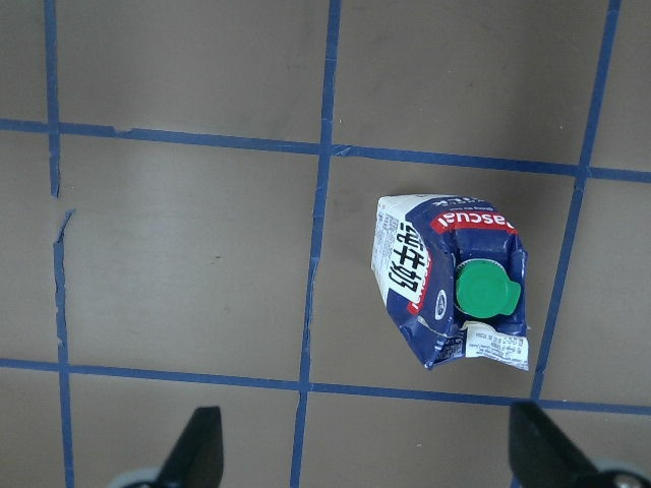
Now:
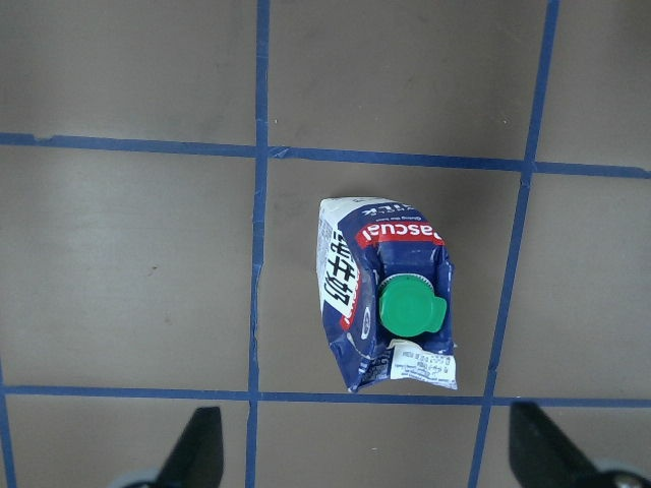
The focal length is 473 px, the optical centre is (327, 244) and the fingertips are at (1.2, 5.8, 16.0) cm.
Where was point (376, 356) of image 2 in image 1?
[451, 336]
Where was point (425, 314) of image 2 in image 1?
[500, 297]
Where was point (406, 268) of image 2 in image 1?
[481, 254]
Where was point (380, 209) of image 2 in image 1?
[451, 201]
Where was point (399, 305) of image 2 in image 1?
[475, 287]
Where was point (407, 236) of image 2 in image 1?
[481, 224]
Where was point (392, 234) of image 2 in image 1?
[467, 222]
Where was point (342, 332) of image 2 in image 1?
[411, 316]
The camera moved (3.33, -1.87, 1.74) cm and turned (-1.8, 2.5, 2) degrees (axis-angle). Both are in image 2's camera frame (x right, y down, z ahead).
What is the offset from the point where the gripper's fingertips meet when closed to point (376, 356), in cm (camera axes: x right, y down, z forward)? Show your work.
Match in image 1: (451, 336)
Lens distortion: small
With the camera's turn undone = (451, 336) rotated by (1.8, -2.5, -2) degrees = (431, 316)
Shift in x = 431 - 376 = 55 px
Pixels from centre = 431 - 327 = 104 px
Depth = (focal length × move right - pixels from centre × move ahead) / shift = (473 × 3.33 - 104 × 1.74) / 55 = (1575.09 - 180.96) / 55 = 1394.13 / 55 = 25.3 cm
Right of the camera = (x - centre x) × depth / focal length = (376 - 327) × 25.3 / 473 = 2.6 cm
Down from the camera = (y - centre y) × depth / focal length = (356 - 244) × 25.3 / 473 = 6.0 cm
Offset = (right, down, depth) - fingertips = (2.6, 6.0, 25.3) - (1.2, 5.8, 16.0) = (1.4, 0.2, 9.3) cm
Would closing now pinch that exact spot? no
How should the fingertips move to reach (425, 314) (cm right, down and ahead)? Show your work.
Match in image 1: (500, 297)
Lens distortion: small
With the camera's turn undone = (500, 297) rotated by (1.8, -2.5, -2) degrees = (478, 276)
Shift in x = 478 - 425 = 53 px
Pixels from centre = 478 - 327 = 151 px
Depth = (focal length × move right - pixels from centre × move ahead) / shift = (473 × 3.33 - 151 × 1.74) / 53 = (1575.09 - 262.74) / 53 = 1312.35 / 53 = 24.8 cm
Right of the camera = (x - centre x) × depth / focal length = (425 - 327) × 24.8 / 473 = 5.1 cm
Down from the camera = (y - centre y) × depth / focal length = (314 - 244) × 24.8 / 473 = 3.7 cm
Offset = (right, down, depth) - fingertips = (5.1, 3.7, 24.8) - (1.2, 5.8, 16.0) = (3.9, -2.1, 8.8) cm
Would closing now pinch that exact spot? no
